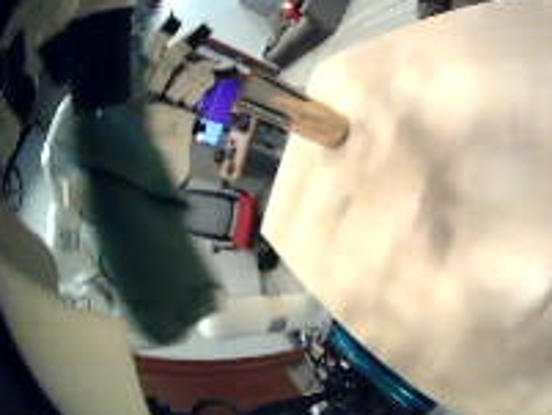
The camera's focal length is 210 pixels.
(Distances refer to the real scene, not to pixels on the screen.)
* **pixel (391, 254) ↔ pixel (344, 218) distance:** 15.1 cm.
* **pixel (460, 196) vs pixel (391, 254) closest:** Pixel (460, 196).
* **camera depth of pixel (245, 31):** 308.1 cm.
